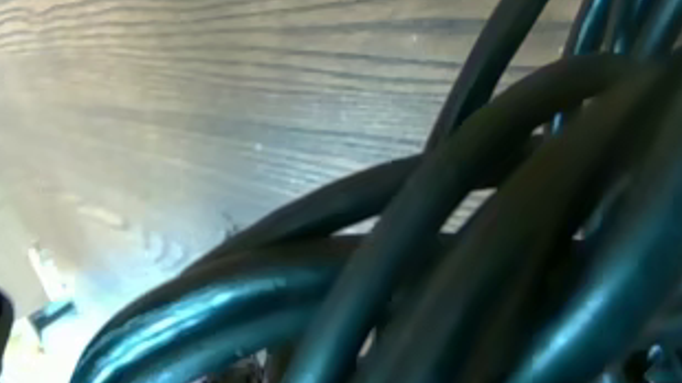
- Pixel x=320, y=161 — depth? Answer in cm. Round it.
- 24 centimeters
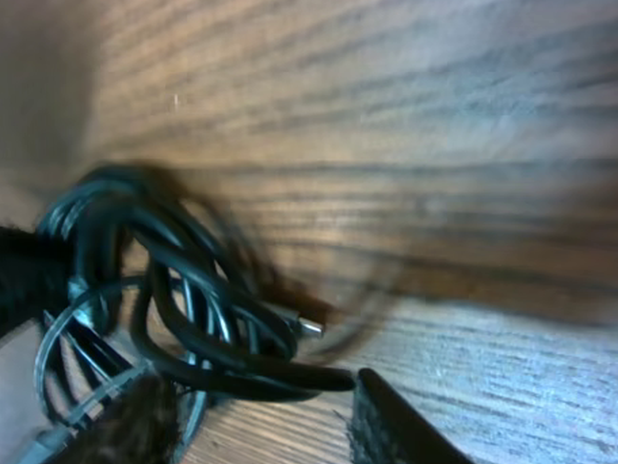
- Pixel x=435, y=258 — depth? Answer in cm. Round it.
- 11 centimeters
